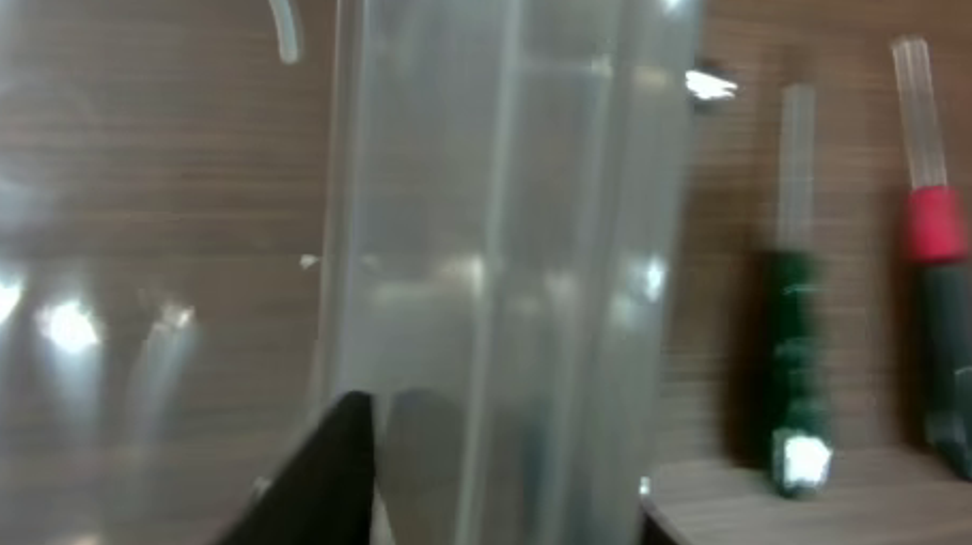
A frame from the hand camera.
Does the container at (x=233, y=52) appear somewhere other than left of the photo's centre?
no
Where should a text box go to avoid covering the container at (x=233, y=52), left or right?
right
